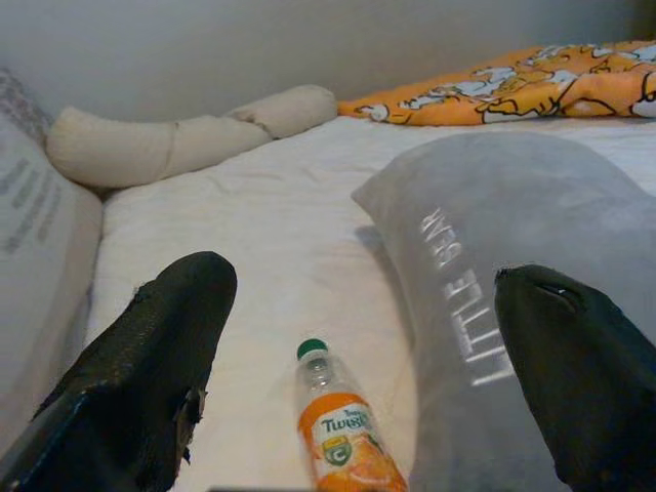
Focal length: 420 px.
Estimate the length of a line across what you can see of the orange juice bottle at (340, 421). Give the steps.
Real size ≈ 5.0 cm
Endpoints: (303, 440), (369, 408)
Size in pixels = √((369 − 303)² + (440 − 408)²) = 73 px
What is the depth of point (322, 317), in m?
0.460
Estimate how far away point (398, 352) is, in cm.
39.8
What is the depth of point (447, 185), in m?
0.359
